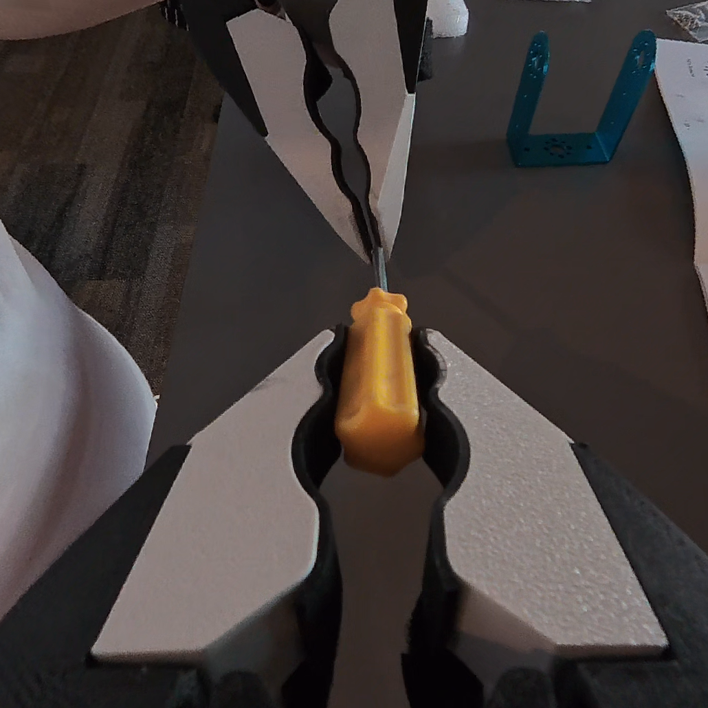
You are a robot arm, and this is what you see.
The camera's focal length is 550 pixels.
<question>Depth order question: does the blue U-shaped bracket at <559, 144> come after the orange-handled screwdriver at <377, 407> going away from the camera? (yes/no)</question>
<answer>Yes.</answer>
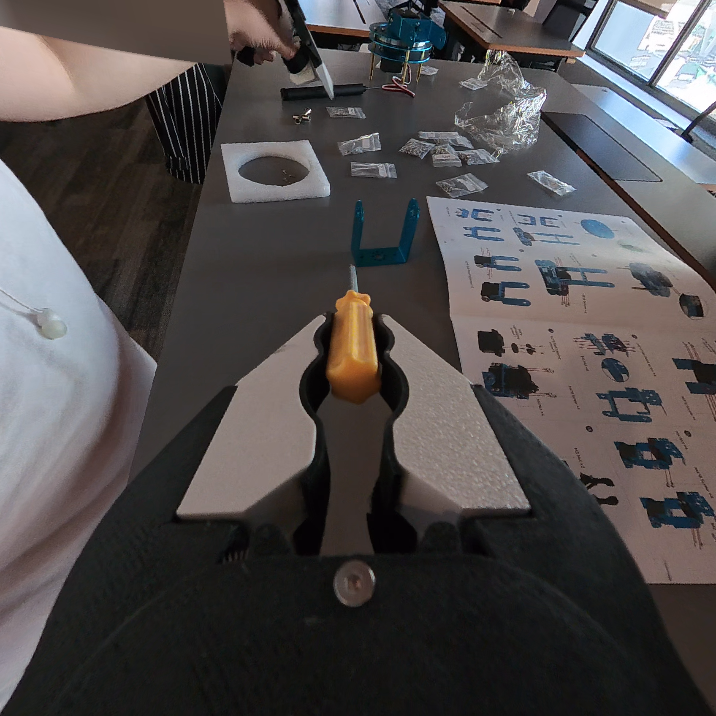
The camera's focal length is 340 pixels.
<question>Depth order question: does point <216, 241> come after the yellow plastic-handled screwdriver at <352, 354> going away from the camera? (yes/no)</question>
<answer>Yes.</answer>
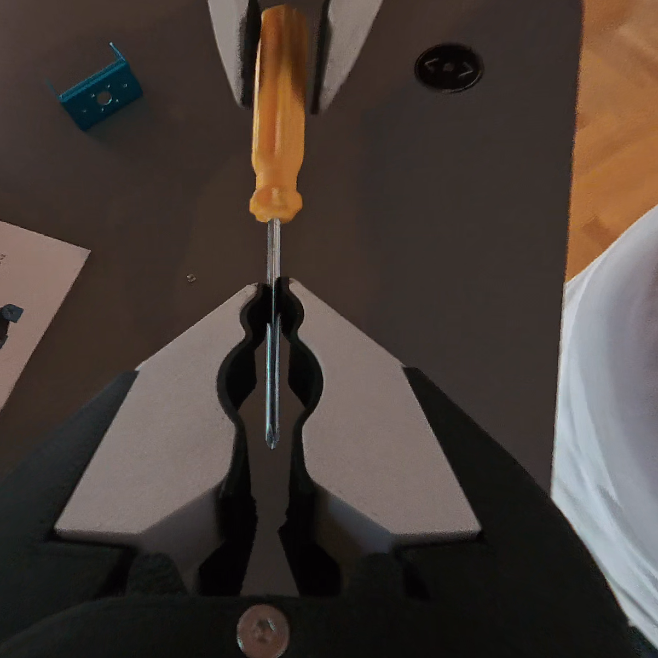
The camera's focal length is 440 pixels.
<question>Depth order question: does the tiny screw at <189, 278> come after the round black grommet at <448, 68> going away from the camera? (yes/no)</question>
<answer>No.</answer>
